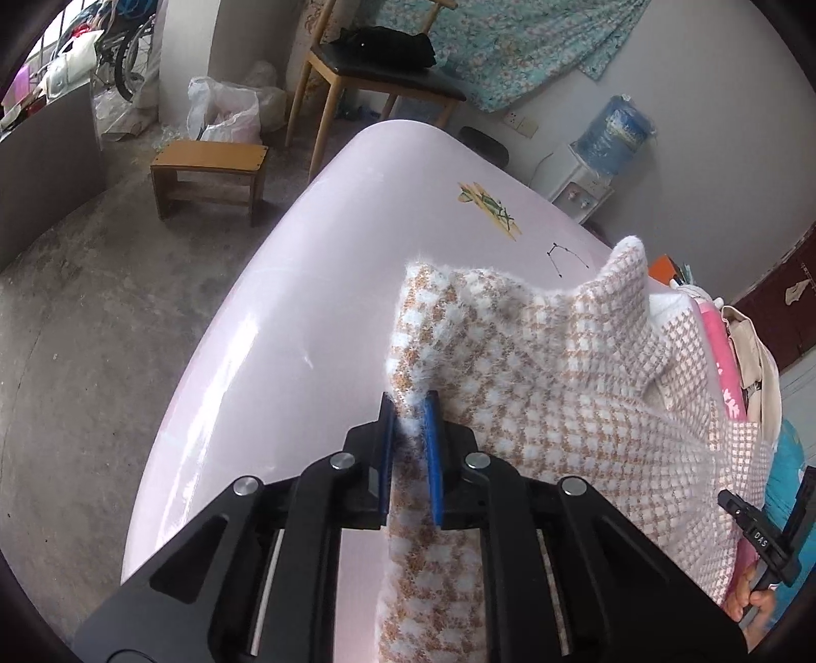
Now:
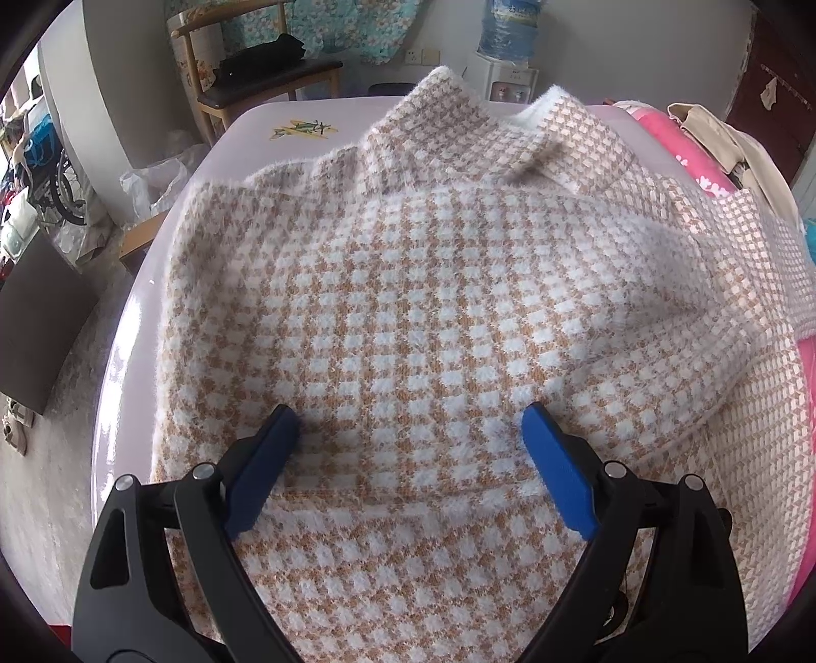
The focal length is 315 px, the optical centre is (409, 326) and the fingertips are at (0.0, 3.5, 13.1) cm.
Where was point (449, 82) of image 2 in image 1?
[641, 265]
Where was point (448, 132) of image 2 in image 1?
[627, 321]
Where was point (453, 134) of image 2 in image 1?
[628, 325]
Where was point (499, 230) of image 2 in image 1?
[651, 452]
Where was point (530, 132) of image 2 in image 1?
[662, 339]
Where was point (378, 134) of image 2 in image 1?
[591, 301]
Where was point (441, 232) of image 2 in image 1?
[631, 450]
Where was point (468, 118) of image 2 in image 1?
[637, 307]
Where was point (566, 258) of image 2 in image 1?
[672, 479]
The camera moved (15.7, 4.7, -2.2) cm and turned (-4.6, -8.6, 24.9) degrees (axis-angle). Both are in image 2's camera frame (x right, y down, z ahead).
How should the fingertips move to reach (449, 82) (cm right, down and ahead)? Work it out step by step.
Match in image 1: (641, 265)
Lens distortion: too large to triangulate
Depth by eye ~ 20.5 cm
Right of the camera ~ 3.3 cm
Down from the camera ~ -20.5 cm
From the fingertips = (right, down, depth) - fingertips = (3.3, -20.5, 20.5) - (0.0, 3.5, 13.1) = (3.3, -24.0, 7.4) cm
Is that point where the fingertips would close? no
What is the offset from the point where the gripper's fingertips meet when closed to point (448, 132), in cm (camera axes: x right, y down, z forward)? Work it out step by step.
Match in image 1: (627, 321)
Lens distortion: too large to triangulate
Depth by eye ~ 20.4 cm
Right of the camera ~ 2.9 cm
Down from the camera ~ -14.7 cm
From the fingertips = (right, down, depth) - fingertips = (2.9, -14.7, 20.4) - (0.0, 3.5, 13.1) = (2.9, -18.2, 7.3) cm
Is that point where the fingertips would close? no
